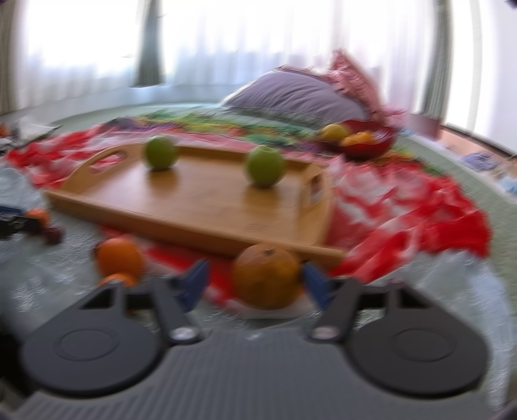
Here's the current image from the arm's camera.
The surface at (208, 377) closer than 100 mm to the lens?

yes

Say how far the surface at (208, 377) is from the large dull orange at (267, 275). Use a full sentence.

distance from the surface at (208, 377) to the large dull orange at (267, 275) is roughly 105 mm

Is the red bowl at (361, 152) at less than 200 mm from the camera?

no

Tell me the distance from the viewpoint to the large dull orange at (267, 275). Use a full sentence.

The large dull orange at (267, 275) sits 144 mm from the camera.

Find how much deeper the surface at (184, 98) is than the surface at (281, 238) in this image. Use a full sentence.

From the camera, the surface at (184, 98) is more distant than the surface at (281, 238) by 1494 mm.

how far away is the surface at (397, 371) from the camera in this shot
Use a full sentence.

Along the camera's viewing axis, the surface at (397, 371) is 38 mm out.

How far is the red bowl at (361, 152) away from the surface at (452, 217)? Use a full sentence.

The distance from the red bowl at (361, 152) to the surface at (452, 217) is 269 mm.

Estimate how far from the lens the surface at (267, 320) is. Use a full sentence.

The surface at (267, 320) lies at roughly 151 mm from the camera.

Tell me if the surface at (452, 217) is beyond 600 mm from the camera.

no

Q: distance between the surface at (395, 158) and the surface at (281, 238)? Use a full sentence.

The surface at (281, 238) lies at a distance from the surface at (395, 158) of about 423 mm.

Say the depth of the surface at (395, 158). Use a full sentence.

The surface at (395, 158) has a depth from the camera of 491 mm.

